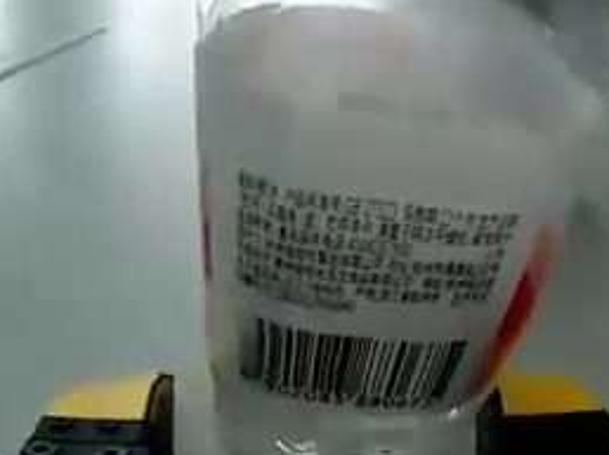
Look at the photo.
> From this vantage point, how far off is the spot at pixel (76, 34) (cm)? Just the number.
46.0
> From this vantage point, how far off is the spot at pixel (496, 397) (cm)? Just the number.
9.4
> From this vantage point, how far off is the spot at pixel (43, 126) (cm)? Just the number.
28.3
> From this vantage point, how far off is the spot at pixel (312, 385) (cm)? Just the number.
7.6
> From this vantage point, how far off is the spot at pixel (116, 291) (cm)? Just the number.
17.8
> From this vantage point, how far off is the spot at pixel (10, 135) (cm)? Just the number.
27.1
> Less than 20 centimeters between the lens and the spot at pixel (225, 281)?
Yep.
